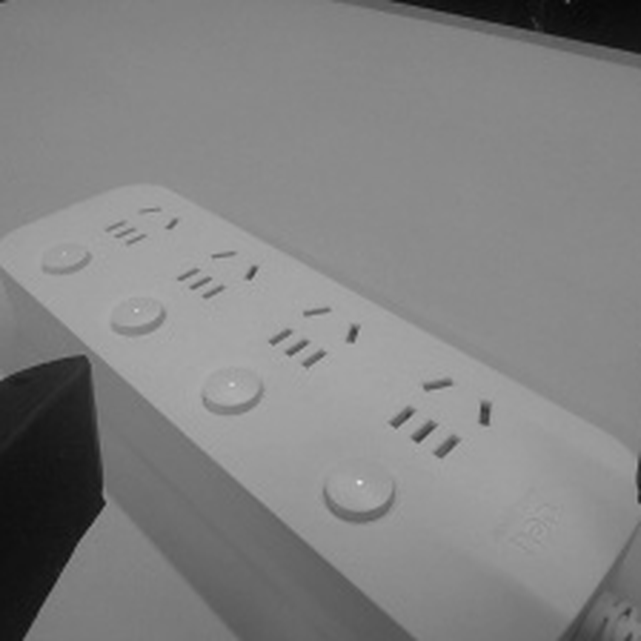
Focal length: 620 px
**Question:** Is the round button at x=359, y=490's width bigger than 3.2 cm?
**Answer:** no

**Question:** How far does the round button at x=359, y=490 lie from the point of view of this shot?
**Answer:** Its depth is about 13 cm.

